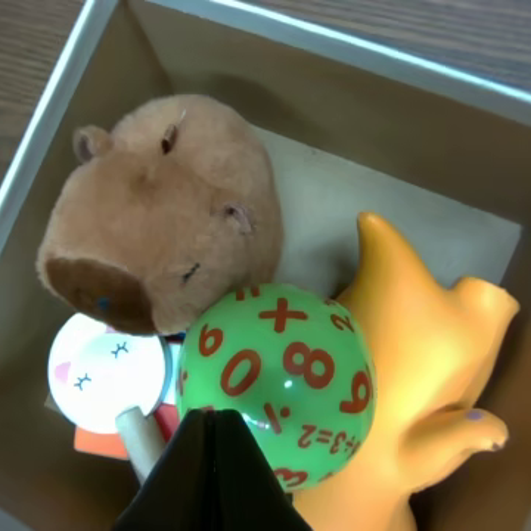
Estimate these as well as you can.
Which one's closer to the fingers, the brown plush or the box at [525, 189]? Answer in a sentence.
The brown plush is the closer one.

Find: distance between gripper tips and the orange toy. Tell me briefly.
Looks like 4.3 inches.

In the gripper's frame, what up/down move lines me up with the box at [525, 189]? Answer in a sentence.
It's 0.8 inches up in the gripper's frame.

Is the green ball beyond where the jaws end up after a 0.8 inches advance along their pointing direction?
yes

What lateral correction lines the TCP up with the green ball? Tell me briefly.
Best guess: 0.8 inches right.

